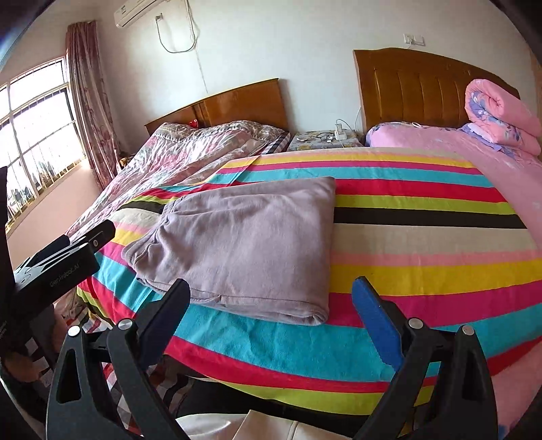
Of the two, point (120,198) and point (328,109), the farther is point (328,109).
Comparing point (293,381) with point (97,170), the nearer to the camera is point (293,381).
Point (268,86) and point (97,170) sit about 189.4 cm from each other.
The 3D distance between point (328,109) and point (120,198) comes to 168.5 cm.
